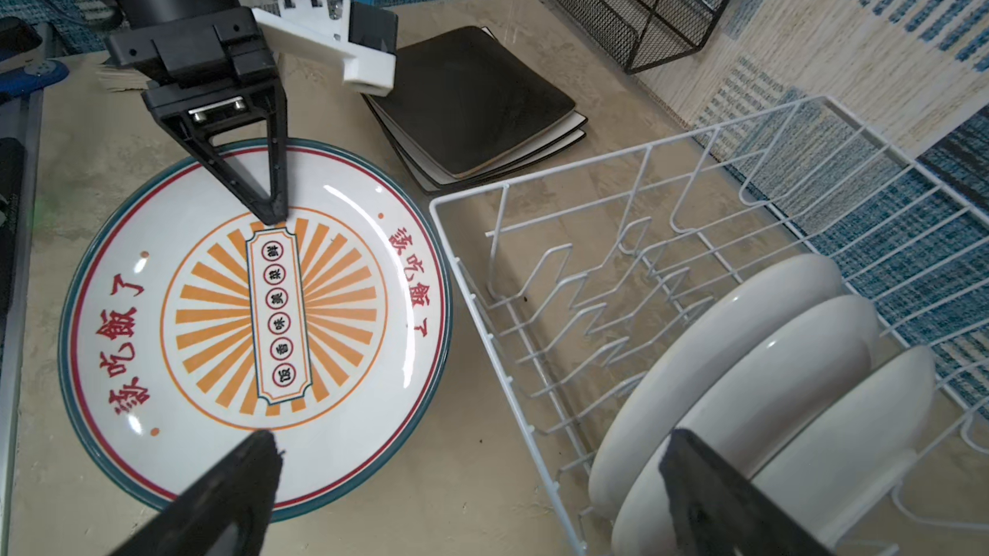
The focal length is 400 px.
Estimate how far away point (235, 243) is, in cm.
24.3
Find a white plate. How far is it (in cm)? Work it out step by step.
Location: (802, 281)
Edge pixels: (589, 484), (820, 256)
Span in pixels = sqrt((820 - 589)**2 + (484 - 256)**2) = 325 px
Physical span ~ 16.2 cm
Depth = focal length * physical span / span in pixels = 400 * 16.2 / 325 = 19.9 cm
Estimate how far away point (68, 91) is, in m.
0.46
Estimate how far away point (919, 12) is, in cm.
35.4
